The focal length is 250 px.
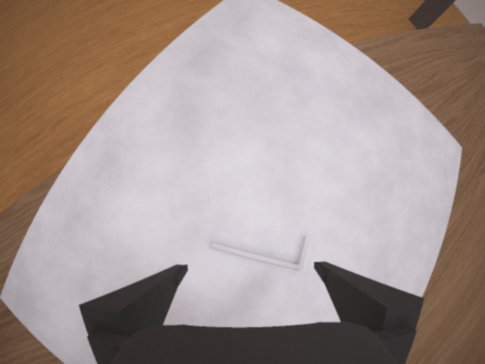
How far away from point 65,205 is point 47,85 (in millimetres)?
1352

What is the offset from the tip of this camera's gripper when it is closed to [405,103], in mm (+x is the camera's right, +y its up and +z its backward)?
(224, 161, -140)

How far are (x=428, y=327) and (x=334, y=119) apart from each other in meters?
0.31

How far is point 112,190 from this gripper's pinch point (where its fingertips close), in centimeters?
15.0

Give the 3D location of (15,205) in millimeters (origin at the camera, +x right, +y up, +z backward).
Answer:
(-253, -26, -190)

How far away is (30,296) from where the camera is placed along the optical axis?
0.564 ft

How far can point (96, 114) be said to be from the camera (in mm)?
1016

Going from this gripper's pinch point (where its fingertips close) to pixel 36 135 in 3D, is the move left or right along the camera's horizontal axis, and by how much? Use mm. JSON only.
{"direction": "left", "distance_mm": 1078}

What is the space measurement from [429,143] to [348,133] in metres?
0.15

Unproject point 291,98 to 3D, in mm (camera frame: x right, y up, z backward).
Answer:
(53, 91, -253)

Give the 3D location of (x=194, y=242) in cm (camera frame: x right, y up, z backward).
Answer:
(-4.3, -5.4, -21.1)

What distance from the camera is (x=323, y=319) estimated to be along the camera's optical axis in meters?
0.21

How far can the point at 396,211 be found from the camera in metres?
0.24

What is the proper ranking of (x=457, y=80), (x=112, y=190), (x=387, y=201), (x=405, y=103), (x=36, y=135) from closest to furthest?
1. (x=112, y=190)
2. (x=387, y=201)
3. (x=405, y=103)
4. (x=457, y=80)
5. (x=36, y=135)

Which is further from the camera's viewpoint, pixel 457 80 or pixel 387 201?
pixel 457 80

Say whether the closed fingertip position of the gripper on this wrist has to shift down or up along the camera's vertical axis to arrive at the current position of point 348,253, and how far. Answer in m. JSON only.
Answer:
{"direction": "down", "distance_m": 0.022}

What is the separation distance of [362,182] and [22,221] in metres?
0.37

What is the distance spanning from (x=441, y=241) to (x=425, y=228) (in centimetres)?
4.4

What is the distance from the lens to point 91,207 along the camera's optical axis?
0.20m

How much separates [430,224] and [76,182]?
41.3 centimetres

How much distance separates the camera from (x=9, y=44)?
3.328 ft

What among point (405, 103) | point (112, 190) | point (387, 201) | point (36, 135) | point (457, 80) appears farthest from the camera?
point (36, 135)

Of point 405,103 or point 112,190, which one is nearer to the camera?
point 112,190

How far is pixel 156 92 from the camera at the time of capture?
0.23m

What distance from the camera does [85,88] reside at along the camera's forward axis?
3.390 ft

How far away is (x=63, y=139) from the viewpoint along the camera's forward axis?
3.179 feet
